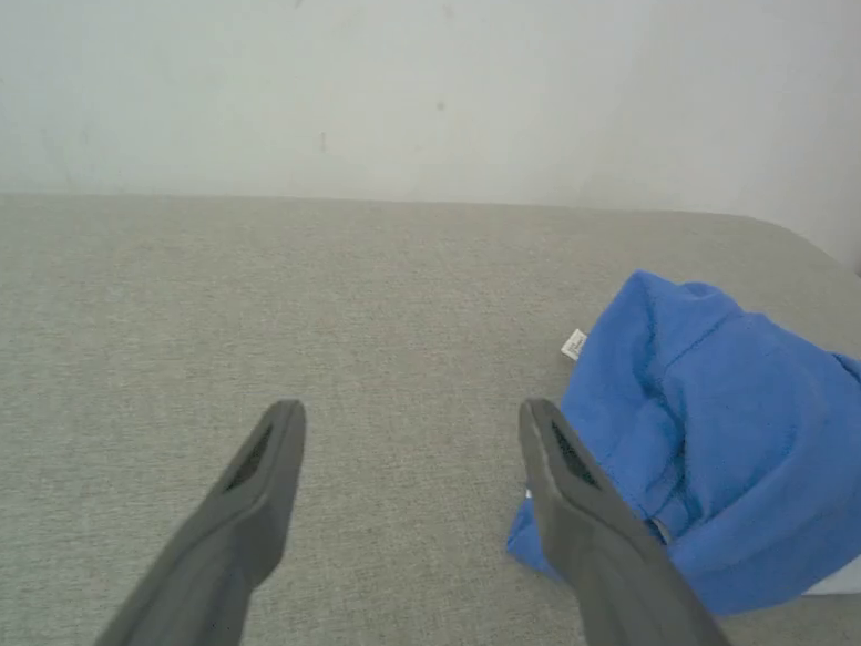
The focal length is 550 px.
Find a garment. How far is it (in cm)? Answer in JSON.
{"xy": [759, 445], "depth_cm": 22.0}
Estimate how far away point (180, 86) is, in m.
0.517
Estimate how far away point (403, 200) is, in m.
0.667
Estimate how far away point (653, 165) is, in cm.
73.0
